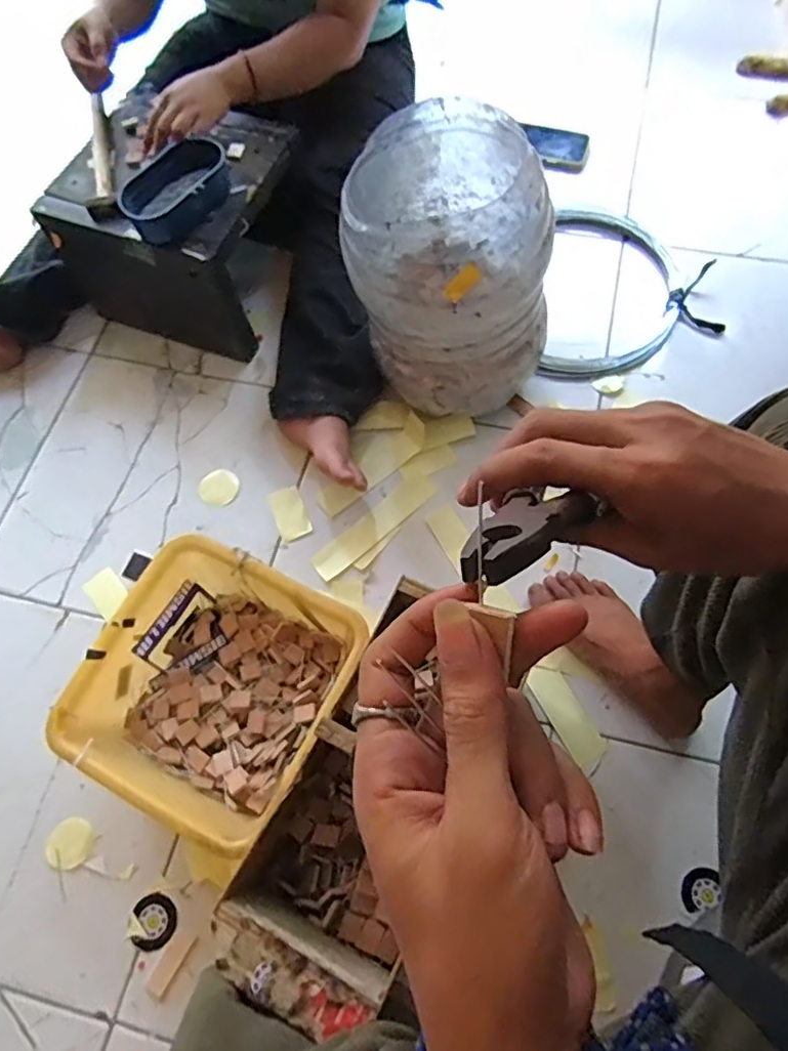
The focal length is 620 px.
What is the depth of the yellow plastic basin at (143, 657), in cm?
73.0
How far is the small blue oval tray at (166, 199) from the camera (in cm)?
81.0
